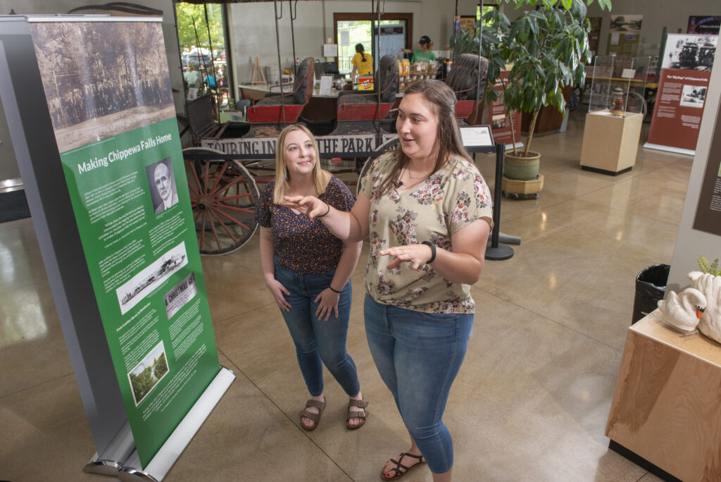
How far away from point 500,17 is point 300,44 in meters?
6.14

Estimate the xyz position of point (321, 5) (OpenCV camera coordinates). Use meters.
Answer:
(-0.84, -5.06, 11.05)

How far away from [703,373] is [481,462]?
105 cm

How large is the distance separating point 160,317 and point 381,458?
4.18 ft

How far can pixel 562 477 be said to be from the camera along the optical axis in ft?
7.97

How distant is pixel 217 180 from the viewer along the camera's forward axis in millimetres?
5035

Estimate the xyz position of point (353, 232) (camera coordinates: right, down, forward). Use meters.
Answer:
(-0.03, -0.03, 2.01)

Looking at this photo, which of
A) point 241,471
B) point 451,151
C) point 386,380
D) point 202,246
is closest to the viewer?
point 451,151

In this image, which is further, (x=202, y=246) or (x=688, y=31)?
(x=688, y=31)

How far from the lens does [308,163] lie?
214 cm

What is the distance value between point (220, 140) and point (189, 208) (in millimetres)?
2342

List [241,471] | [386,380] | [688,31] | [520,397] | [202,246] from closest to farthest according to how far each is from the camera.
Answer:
[386,380] → [241,471] → [520,397] → [202,246] → [688,31]

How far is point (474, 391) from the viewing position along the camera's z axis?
9.90 feet

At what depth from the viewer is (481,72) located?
5.60m

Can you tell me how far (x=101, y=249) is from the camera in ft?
6.61

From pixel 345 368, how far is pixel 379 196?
107 centimetres

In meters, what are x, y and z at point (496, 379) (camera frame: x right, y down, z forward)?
(0.82, 0.84, 3.11)

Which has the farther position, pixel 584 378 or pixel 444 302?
pixel 584 378

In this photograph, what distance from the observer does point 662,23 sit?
12602mm

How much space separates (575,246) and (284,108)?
308 centimetres

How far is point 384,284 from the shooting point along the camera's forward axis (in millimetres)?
1799

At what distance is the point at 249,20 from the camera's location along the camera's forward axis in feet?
33.3

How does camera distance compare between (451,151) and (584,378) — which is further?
(584,378)
